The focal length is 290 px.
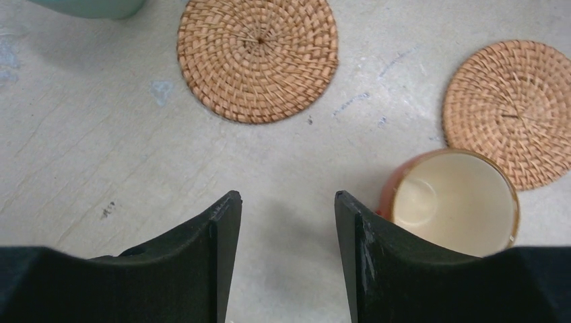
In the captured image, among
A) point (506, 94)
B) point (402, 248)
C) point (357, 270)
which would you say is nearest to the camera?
point (402, 248)

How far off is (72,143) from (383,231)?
209 mm

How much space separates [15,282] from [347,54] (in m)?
0.198

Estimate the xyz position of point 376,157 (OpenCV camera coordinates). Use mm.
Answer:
(57, -6, 196)

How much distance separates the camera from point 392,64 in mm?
196

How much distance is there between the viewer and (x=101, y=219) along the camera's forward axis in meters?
0.197

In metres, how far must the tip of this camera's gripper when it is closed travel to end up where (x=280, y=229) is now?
0.054

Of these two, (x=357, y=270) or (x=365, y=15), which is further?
(x=365, y=15)

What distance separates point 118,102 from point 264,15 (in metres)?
0.114

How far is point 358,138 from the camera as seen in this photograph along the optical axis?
0.196 m

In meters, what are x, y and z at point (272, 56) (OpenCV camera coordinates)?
(-0.012, -0.072, 0.191)

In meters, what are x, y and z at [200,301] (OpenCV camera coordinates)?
(-0.026, 0.038, 0.083)

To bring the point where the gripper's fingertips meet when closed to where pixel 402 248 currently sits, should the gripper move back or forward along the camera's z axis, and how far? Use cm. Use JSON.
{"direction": "back", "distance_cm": 7.4}

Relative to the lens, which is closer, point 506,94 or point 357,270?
point 357,270

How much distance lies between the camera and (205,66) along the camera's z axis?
19.1 centimetres

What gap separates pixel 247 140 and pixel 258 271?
0.089m

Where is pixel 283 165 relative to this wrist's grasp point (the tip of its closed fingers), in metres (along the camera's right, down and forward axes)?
(-0.003, -0.016, 0.047)

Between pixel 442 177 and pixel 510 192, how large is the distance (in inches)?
1.42

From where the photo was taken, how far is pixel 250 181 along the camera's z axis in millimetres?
196

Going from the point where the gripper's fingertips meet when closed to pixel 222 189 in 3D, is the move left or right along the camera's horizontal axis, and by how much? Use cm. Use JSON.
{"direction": "left", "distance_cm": 4.4}

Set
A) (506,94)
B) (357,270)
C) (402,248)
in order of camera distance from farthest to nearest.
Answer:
(506,94) > (357,270) > (402,248)

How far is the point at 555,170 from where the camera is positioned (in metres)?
0.191

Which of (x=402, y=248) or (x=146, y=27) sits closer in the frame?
(x=402, y=248)

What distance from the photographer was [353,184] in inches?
7.73

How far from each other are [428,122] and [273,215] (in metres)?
0.122

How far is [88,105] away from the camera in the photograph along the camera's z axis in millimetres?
197

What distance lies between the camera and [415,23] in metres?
0.196
